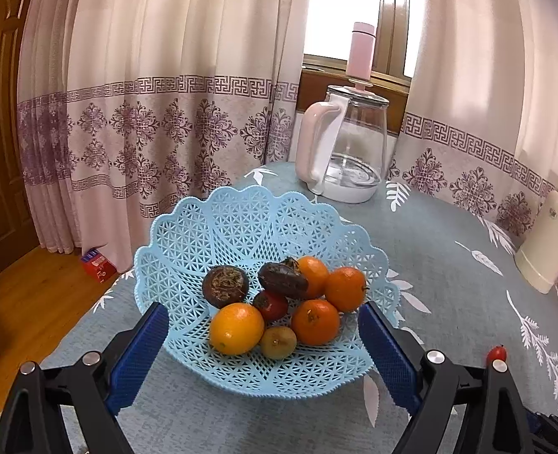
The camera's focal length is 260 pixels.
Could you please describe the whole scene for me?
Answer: A table with a grey, leaf-patterned cloth stands in front of windows with pale, patterned curtains. On it are a light blue perforated basket of fruits and vegetables and a clear container with a pink handle. Black gripper parts show along the bottom edge, and a wooden floor is visible to the left.
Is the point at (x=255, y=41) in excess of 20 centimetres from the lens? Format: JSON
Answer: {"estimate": true}
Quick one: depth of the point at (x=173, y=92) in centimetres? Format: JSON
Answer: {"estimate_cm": 62.7}
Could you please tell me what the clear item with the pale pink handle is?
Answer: A glass pitcher or kettle
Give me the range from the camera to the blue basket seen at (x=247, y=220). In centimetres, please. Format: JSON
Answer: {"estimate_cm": 27.8}
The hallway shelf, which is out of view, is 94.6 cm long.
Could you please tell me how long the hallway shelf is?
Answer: 94.6 cm
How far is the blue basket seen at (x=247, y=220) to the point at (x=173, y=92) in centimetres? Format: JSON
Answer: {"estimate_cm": 58.8}
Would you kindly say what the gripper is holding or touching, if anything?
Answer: The gripper does not appear to be holding anything.
